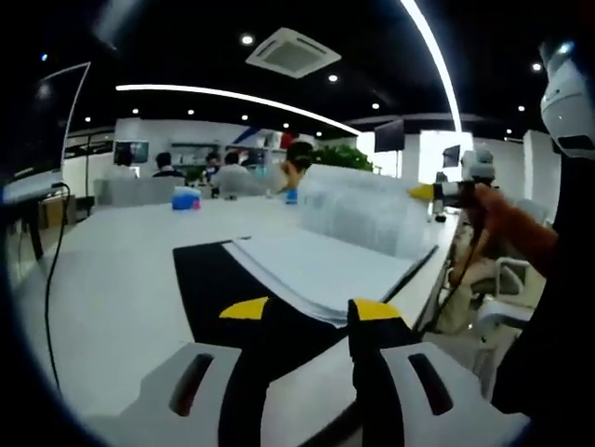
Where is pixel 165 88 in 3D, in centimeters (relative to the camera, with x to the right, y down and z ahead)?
(-251.4, -232.1, 225.2)

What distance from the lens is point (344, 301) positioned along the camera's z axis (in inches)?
7.97

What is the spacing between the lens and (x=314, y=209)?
1.547 feet

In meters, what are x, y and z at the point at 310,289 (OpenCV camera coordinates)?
(0.006, 0.087, 0.229)

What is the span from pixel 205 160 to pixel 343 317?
17.757 ft

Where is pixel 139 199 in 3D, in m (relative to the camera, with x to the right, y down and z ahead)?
(-0.988, -0.108, 0.854)

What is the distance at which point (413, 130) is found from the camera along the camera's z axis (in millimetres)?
4575

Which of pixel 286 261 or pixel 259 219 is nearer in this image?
pixel 286 261

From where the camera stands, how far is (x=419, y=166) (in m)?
4.591

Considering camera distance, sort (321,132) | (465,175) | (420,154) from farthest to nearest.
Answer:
(321,132) > (420,154) > (465,175)

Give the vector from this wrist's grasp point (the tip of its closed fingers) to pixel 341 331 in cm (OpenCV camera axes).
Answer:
(3.5, 5.5, 3.5)

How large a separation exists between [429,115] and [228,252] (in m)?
5.602

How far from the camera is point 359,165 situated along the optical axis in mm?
813

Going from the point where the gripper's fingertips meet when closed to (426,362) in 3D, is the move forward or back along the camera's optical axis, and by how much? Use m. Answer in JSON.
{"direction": "back", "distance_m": 0.079}

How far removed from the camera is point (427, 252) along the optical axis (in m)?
0.335

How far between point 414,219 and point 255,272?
29.2 cm

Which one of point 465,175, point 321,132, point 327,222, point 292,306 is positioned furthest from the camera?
point 321,132

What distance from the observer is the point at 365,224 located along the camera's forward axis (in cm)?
38.1

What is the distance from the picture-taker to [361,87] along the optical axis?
3.340 meters

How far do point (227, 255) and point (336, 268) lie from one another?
183mm

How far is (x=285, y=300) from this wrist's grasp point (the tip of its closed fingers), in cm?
9.4

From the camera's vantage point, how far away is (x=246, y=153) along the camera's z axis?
4.835 metres

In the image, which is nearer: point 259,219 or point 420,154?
point 259,219

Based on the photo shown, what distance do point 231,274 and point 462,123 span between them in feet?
20.049

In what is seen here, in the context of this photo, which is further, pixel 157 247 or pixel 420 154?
pixel 420 154

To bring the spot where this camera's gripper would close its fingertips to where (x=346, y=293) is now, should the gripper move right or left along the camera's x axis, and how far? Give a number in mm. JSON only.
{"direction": "right", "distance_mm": 50}

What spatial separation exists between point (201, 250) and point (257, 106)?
5.437m
